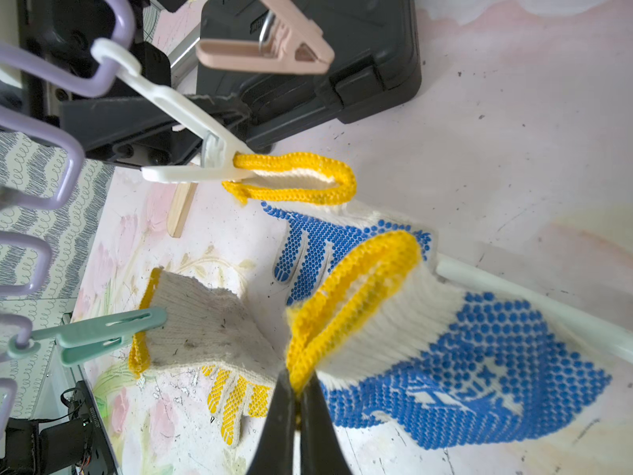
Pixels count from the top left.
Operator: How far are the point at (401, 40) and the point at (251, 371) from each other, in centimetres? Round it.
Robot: roughly 25 cm
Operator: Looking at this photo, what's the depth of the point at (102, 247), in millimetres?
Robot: The camera is 533 mm from the point at (102, 247).
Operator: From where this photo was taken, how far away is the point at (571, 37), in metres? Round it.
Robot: Looks like 0.18 m.
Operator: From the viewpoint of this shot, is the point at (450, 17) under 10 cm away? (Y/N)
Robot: N.
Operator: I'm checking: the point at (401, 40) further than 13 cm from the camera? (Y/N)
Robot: Y.
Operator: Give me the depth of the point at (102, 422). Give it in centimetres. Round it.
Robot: 43 cm or so.
